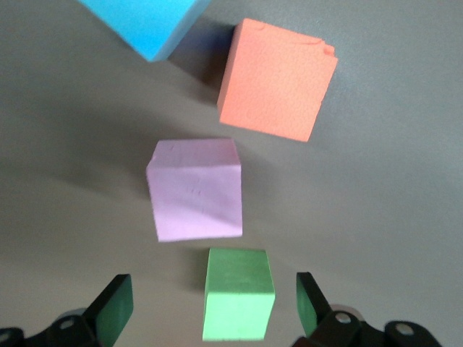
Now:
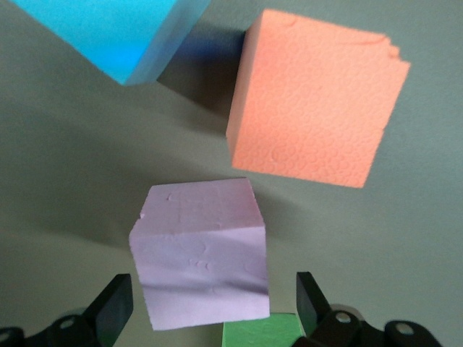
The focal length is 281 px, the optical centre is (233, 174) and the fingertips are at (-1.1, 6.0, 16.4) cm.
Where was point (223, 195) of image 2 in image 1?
[213, 147]
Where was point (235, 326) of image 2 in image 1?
[218, 254]
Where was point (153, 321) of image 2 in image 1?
[159, 232]
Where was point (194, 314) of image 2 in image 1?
[189, 228]
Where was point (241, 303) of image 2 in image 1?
[222, 222]
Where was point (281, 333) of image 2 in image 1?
[252, 262]
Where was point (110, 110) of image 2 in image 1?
[131, 80]
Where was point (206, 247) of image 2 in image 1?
[199, 179]
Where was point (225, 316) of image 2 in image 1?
[210, 231]
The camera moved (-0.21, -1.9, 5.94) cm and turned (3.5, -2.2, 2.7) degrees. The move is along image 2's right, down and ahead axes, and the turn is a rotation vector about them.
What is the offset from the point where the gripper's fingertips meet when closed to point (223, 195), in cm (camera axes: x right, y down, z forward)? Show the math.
Same point in image 1: (213, 147)
Lens distortion: small
With the camera's turn undone = (213, 147) rotated by (-3.5, 2.2, -2.7) degrees = (223, 165)
Shift in y = 165 − 195 = -30 px
Pixels from centre = 165 − 174 = -9 px
Depth = (focal length × move down − pixels from centre × move ahead) ÷ shift = (281 × (-1.9) − (-9) × 5.94) ÷ (-30) = (-533.9 − (-53.46)) ÷ (-30) = -480.44 ÷ (-30) = 16.0 cm
Right of the camera = (x − centre x) × depth ÷ focal length = (223 − 233) × 16.0 ÷ 281 = -0.6 cm
Down from the camera = (y − centre y) × depth ÷ focal length = (195 − 174) × 16.0 ÷ 281 = 1.2 cm
From the fingertips = (right, down, depth) − fingertips = (-0.6, 1.2, 16.0) − (-1.1, 6.0, 16.4) = (0.5, -4.8, -0.4) cm
If I closed now, would that point be between the fingertips? no
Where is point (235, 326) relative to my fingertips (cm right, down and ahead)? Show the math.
Same point in image 1: (218, 254)
Lens distortion: small
With the camera's turn undone = (218, 254) rotated by (-3.5, 2.2, -2.7) degrees = (233, 273)
Shift in y = 273 − 326 = -53 px
Pixels from centre = 273 − 174 = 99 px
Depth = (focal length × move down − pixels from centre × move ahead) ÷ shift = (281 × (-1.9) − 99 × 5.94) ÷ (-53) = (-533.9 − 588.06) ÷ (-53) = -1121.96 ÷ (-53) = 21.2 cm
Right of the camera = (x − centre x) × depth ÷ focal length = (235 − 233) × 21.2 ÷ 281 = 0.2 cm
Down from the camera = (y − centre y) × depth ÷ focal length = (326 − 174) × 21.2 ÷ 281 = 11.5 cm
From the fingertips = (right, down, depth) − fingertips = (0.2, 11.5, 21.2) − (-1.1, 6.0, 16.4) = (1.3, 5.5, 4.8) cm
If I closed now, would that point be between the fingertips? no
